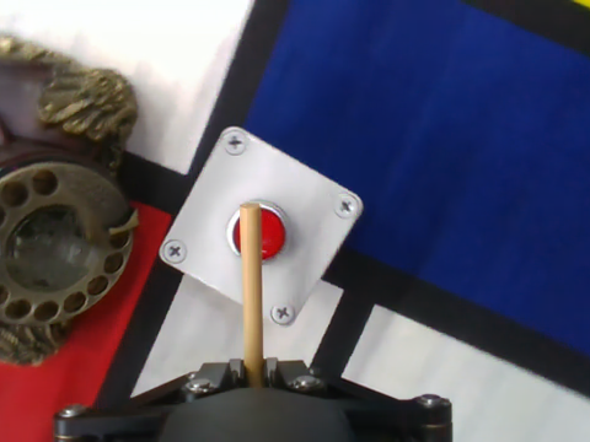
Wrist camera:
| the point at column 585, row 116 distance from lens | 34.9cm. |
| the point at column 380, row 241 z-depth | 35.6cm. |
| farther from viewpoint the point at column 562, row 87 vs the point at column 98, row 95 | The point at column 562, row 87. |
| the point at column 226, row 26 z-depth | 33.3cm. |
